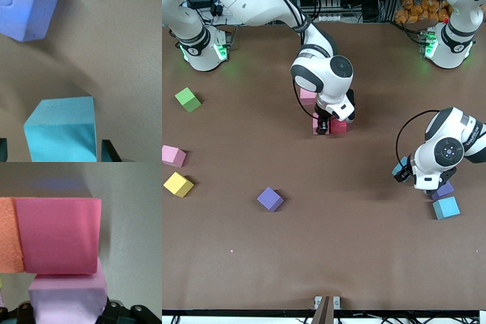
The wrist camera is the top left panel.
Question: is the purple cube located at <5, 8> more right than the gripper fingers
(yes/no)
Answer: no

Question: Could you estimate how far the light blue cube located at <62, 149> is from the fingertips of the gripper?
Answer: 1.0 inches, roughly.

